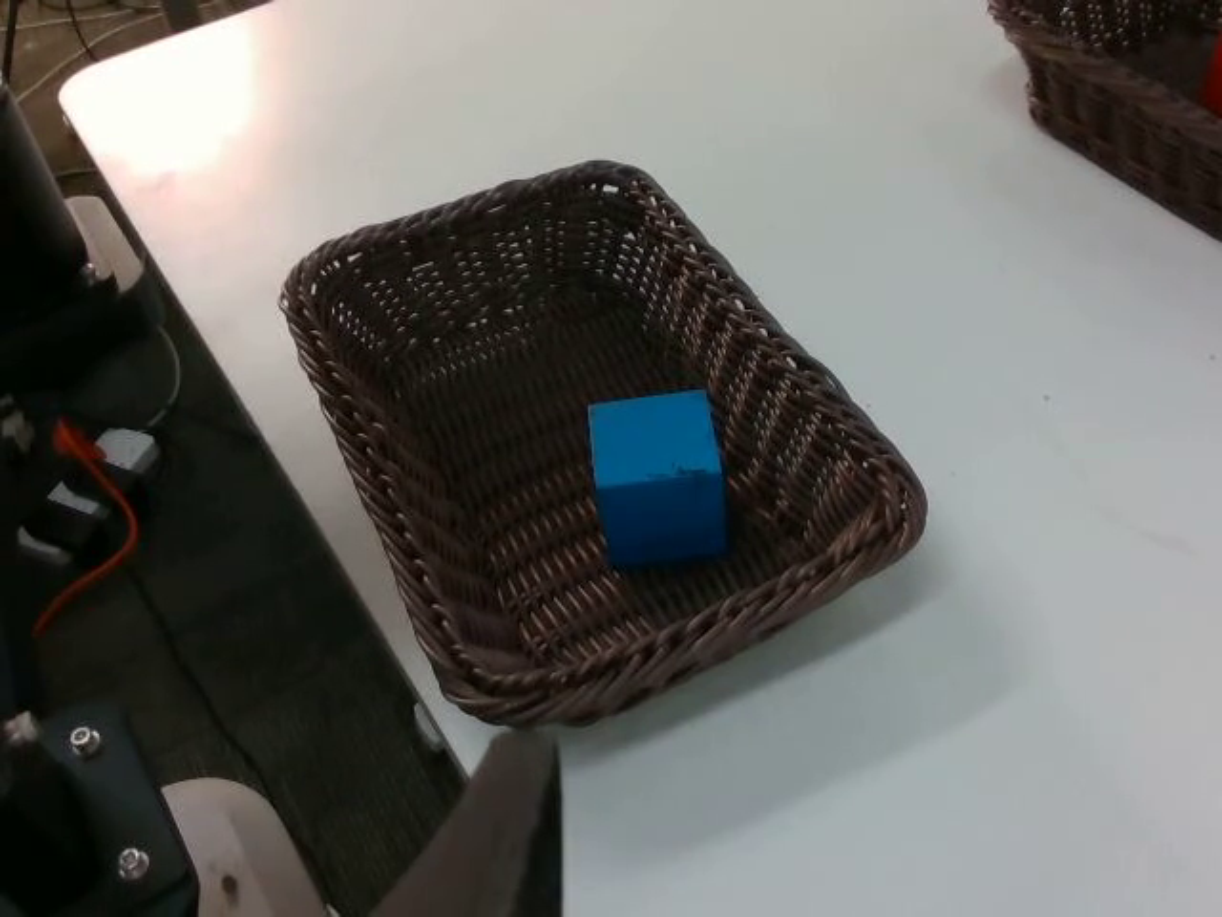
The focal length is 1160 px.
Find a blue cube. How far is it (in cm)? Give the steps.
Pixel: (659, 480)
Edge pixels: (648, 397), (669, 562)
Apparent span = sqrt((669 - 648)^2 + (562 - 397)^2) = 166 px
Actual span ≈ 6.9 cm
Depth = focal length * actual span / apparent span = 1160 * 6.9 / 166 = 48.2 cm
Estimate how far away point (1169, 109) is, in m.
0.576
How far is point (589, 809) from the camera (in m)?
0.424
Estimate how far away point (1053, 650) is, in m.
0.453
